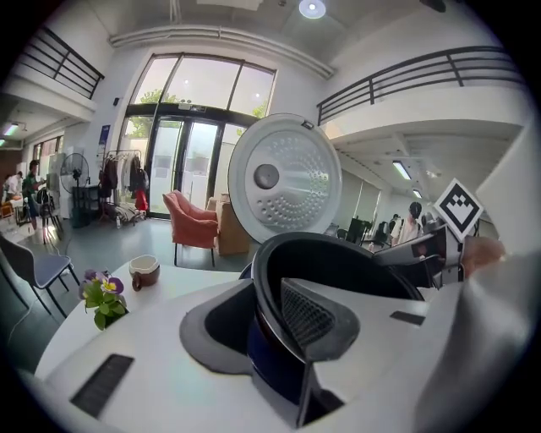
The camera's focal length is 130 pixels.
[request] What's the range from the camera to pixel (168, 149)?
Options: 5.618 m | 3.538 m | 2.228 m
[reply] 2.228 m
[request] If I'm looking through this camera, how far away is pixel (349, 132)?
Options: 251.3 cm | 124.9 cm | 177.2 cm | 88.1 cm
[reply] 177.2 cm
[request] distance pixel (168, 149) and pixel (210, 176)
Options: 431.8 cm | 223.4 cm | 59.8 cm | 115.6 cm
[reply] 115.6 cm
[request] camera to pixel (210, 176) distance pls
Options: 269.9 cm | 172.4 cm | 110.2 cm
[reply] 269.9 cm
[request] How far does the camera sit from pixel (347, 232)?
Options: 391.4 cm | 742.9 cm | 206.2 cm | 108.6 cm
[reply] 391.4 cm
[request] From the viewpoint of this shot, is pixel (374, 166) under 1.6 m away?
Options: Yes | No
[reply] No
